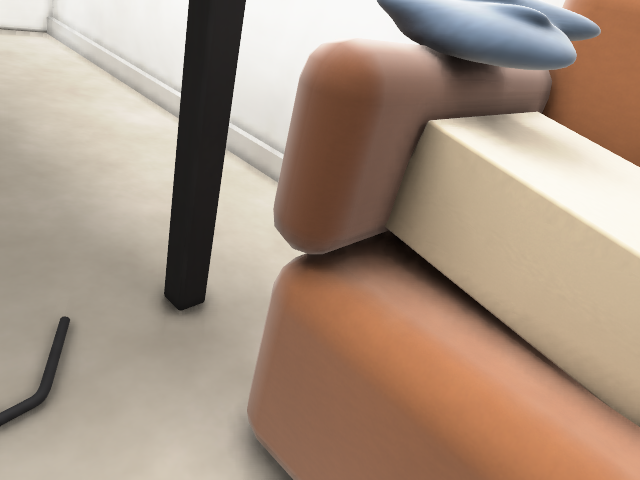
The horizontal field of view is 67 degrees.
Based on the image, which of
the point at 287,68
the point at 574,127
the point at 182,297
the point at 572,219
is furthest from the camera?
the point at 287,68

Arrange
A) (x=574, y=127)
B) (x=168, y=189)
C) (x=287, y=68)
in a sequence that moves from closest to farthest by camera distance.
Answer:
(x=574, y=127) < (x=168, y=189) < (x=287, y=68)

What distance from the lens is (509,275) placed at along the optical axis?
494 mm

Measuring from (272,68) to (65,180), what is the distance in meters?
0.67

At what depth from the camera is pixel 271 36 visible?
4.710ft

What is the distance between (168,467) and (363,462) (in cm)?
28.4

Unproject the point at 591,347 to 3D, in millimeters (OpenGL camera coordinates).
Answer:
(255, -101, -454)

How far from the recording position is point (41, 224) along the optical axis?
3.425 feet

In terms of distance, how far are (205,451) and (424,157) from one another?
49.5 centimetres

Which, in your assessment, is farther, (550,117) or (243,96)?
(243,96)

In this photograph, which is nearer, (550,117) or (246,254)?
(550,117)

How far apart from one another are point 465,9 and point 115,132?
4.359 feet

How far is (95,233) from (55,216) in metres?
0.11

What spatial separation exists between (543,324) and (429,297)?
4.73 inches

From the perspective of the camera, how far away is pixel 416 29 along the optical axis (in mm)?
538

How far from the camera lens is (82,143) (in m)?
1.44

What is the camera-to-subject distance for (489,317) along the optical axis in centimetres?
54.0

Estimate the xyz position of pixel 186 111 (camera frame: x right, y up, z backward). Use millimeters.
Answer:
(-204, 197, -739)

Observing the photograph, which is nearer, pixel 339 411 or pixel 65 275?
pixel 339 411

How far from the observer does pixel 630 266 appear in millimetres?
417

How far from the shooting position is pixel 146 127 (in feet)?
5.46

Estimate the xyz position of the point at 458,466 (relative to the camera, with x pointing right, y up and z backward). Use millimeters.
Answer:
(125, -204, -434)

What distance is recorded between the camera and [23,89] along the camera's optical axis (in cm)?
170.8
